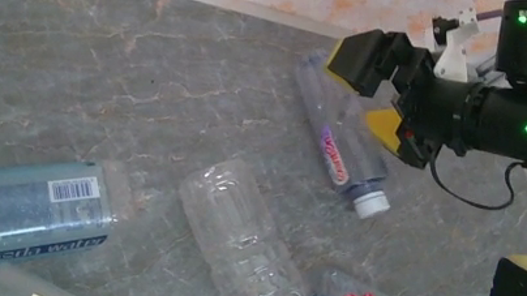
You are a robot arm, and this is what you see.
Q: Horizontally, is the blue-labelled bottle at (x=16, y=211) to the left or right of the gripper in the frame?
a: left
b: right
A: a
Q: Is it true that advancing the gripper 20 inches would make its fingertips overshoot the blue-labelled bottle at (x=16, y=211)?
a: No
b: Yes
A: b
